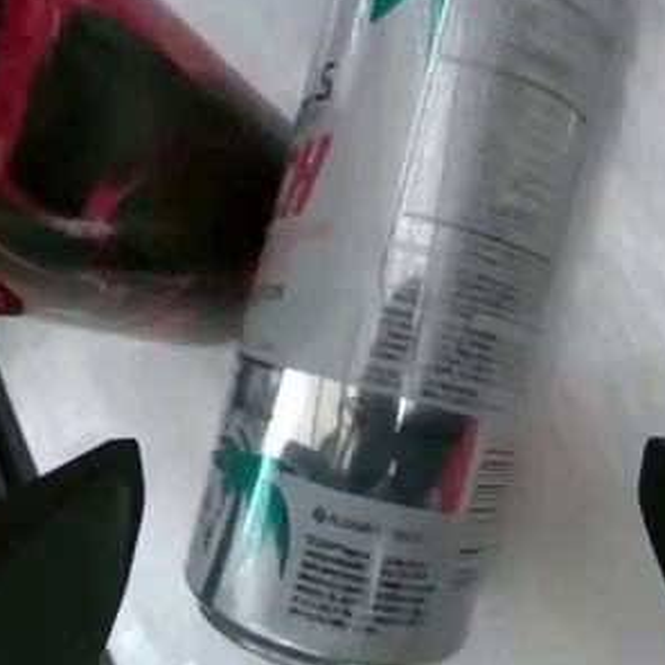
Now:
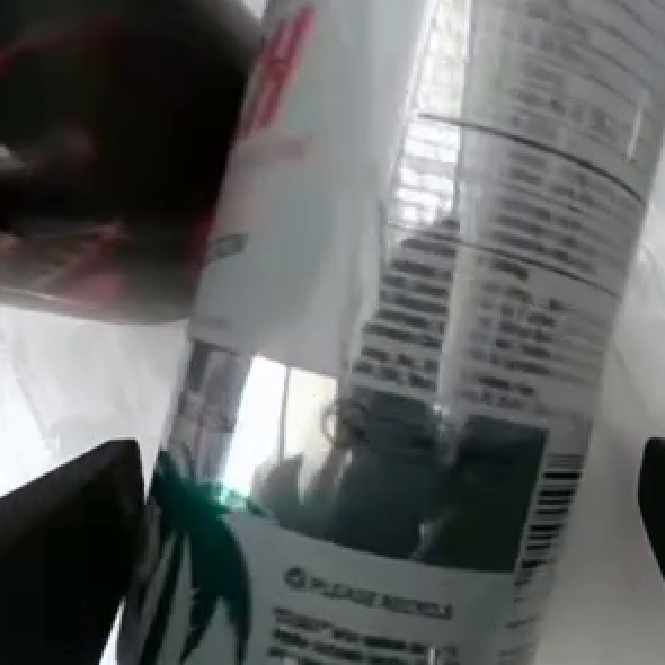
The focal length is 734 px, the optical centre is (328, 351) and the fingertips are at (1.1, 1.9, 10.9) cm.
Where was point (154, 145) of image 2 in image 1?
[223, 222]
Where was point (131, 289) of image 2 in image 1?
[194, 321]
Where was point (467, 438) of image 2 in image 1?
[433, 424]
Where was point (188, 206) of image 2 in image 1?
[237, 262]
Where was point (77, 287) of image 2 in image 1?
[160, 320]
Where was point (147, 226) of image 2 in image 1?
[205, 277]
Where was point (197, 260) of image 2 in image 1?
[243, 301]
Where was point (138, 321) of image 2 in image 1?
[197, 343]
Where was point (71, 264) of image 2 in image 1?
[158, 305]
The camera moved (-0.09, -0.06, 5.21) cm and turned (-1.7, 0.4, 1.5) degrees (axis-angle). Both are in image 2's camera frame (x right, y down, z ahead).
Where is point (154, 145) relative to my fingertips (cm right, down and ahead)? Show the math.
In image 1: (223, 222)
Lens distortion: small
With the camera's turn undone = (223, 222) rotated by (1.7, -0.4, -1.5) degrees = (214, 202)
Parallax in x = 214 − 154 = 60 px
Pixels from centre = 214 − 328 = -114 px
Depth = (focal length × move right − pixels from centre × move ahead) / parallax = (734 × (-0.09) − (-114) × 5.21) / 60 = (-66.06 − (-593.94)) / 60 = 527.88 / 60 = 8.8 cm
Right of the camera = (x − centre x) × depth / focal length = (154 − 328) × 8.8 / 734 = -2.1 cm
Down from the camera = (y − centre y) × depth / focal length = (145 − 351) × 8.8 / 734 = -2.5 cm
Offset = (right, down, depth) − fingertips = (-2.1, -2.5, 8.8) − (1.1, 1.9, 10.9) = (-3.2, -4.4, -2.1) cm
Is that point where the fingertips would close? no
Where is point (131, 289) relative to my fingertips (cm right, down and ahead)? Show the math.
In image 1: (194, 321)
Lens distortion: small
With the camera's turn undone = (194, 321) rotated by (1.7, -0.4, -1.5) degrees = (187, 303)
Parallax in x = 187 − 131 = 56 px
Pixels from centre = 187 − 328 = -141 px
Depth = (focal length × move right − pixels from centre × move ahead) / parallax = (734 × (-0.09) − (-141) × 5.21) / 56 = (-66.06 − (-734.61)) / 56 = 668.55 / 56 = 11.9 cm
Right of the camera = (x − centre x) × depth / focal length = (131 − 328) × 11.9 / 734 = -3.2 cm
Down from the camera = (y − centre y) × depth / focal length = (289 − 351) × 11.9 / 734 = -1.0 cm
Offset = (right, down, depth) − fingertips = (-3.2, -1.0, 11.9) − (1.1, 1.9, 10.9) = (-4.3, -2.9, 1.0) cm
Is that point where the fingertips would close? no
